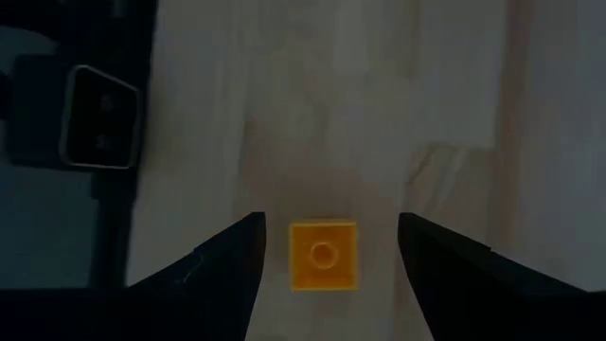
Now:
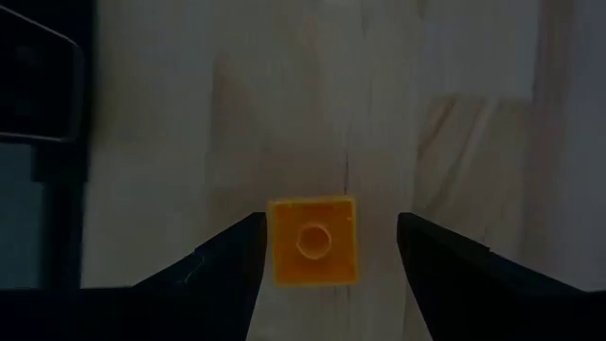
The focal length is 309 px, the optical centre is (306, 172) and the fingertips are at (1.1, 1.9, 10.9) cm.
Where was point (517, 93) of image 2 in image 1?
[481, 144]
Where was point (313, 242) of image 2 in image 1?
[323, 256]
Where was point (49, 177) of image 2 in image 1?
[104, 195]
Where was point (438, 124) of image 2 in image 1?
[421, 166]
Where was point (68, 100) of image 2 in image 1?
[130, 137]
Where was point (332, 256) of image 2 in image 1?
[337, 267]
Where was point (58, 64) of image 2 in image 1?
[125, 110]
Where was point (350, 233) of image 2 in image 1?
[351, 250]
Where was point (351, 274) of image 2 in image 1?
[351, 282]
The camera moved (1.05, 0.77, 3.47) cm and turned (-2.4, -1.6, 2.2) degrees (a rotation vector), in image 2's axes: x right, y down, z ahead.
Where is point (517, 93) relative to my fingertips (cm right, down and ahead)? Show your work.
In image 1: (481, 144)
Lens distortion: small
With the camera's turn undone = (481, 144) rotated by (2.4, 1.6, -2.2) degrees = (492, 123)
Shift in y = 123 - 93 = 30 px
Pixels from centre = 123 - 172 = -49 px
Depth = (focal length * move down - pixels from centre * move ahead) / shift = (309 * 0.77 - (-49) * 3.47) / 30 = (237.93 - (-170.03)) / 30 = 407.96 / 30 = 13.6 cm
Right of the camera = (x - centre x) * depth / focal length = (517 - 306) * 13.6 / 309 = 9.3 cm
Down from the camera = (y - centre y) * depth / focal length = (93 - 172) * 13.6 / 309 = -3.5 cm
From the fingertips = (right, down, depth) - fingertips = (9.3, -3.5, 13.6) - (1.1, 1.9, 10.9) = (8.2, -5.4, 2.7) cm
If I closed now, would that point be between the fingertips? no
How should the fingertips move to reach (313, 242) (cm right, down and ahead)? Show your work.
In image 1: (323, 256)
Lens distortion: small
With the camera's turn undone = (323, 256) rotated by (2.4, 1.6, -2.2) degrees = (334, 242)
Shift in x = 334 - 313 = 21 px
Pixels from centre = 334 - 306 = 28 px
Depth = (focal length * move right - pixels from centre * move ahead) / shift = (309 * 1.05 - 28 * 3.47) / 21 = (324.45 - 97.16) / 21 = 227.29 / 21 = 10.8 cm
Right of the camera = (x - centre x) * depth / focal length = (313 - 306) * 10.8 / 309 = 0.2 cm
Down from the camera = (y - centre y) * depth / focal length = (242 - 172) * 10.8 / 309 = 2.4 cm
From the fingertips = (right, down, depth) - fingertips = (0.2, 2.4, 10.8) - (1.1, 1.9, 10.9) = (-0.9, 0.5, -0.1) cm
If I closed now, would that point be between the fingertips? yes
